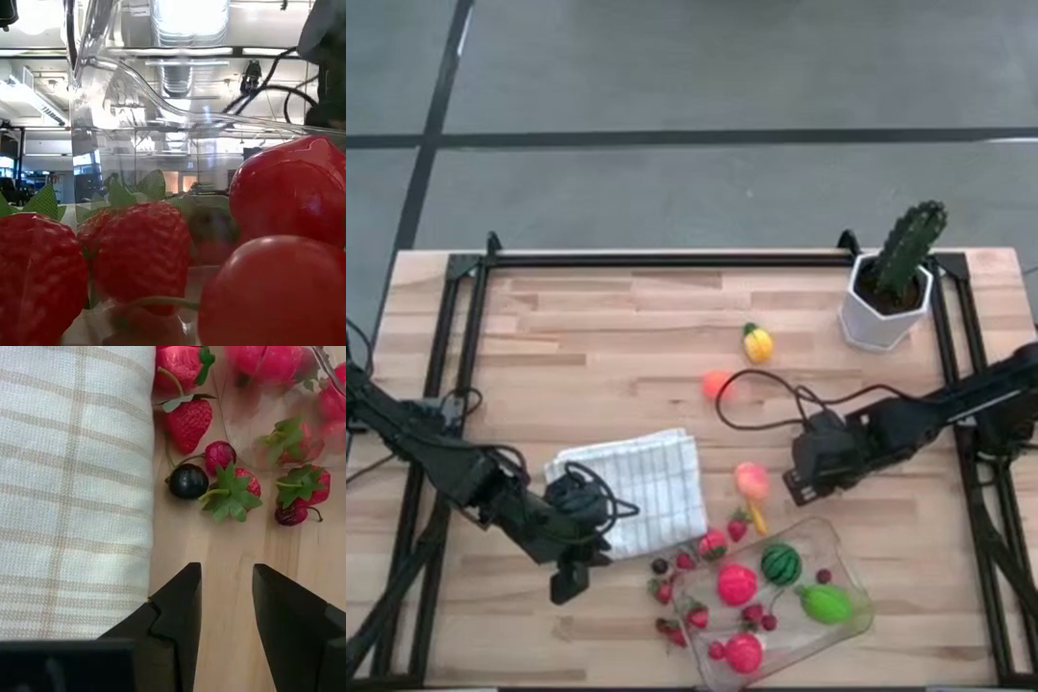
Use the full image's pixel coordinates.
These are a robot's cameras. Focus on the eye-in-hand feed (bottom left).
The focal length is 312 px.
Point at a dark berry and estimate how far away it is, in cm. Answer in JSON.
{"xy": [188, 482], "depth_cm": 19.7}
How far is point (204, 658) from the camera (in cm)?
20.0
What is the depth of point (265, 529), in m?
0.238
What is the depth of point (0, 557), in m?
0.145
